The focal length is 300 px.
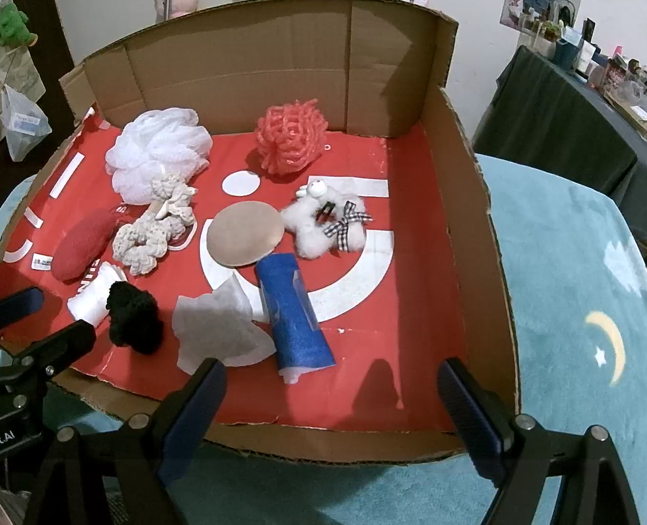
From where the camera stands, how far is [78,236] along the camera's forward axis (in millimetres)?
177

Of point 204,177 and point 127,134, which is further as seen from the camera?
point 204,177

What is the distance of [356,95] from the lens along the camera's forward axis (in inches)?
9.03

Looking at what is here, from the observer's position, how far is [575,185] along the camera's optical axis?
257 mm

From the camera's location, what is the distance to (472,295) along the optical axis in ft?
0.417

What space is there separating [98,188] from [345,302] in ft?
0.882

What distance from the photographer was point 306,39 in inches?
7.49

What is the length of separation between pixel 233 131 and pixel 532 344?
32.4cm

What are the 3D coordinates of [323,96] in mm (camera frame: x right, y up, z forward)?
(-1, 150, 236)

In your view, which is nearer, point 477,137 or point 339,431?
point 339,431

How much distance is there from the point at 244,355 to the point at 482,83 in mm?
1180

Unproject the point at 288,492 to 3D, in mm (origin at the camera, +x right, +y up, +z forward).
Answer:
(-19, -120, 119)

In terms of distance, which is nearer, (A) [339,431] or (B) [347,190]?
(A) [339,431]

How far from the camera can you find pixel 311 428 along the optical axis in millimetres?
131

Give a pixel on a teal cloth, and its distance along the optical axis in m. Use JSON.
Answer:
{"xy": [571, 255], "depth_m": 0.199}

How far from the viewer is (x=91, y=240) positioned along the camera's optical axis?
182 mm

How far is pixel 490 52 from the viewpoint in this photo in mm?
717

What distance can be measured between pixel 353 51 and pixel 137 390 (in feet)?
0.938

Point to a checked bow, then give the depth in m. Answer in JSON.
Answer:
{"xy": [331, 229], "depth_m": 0.188}
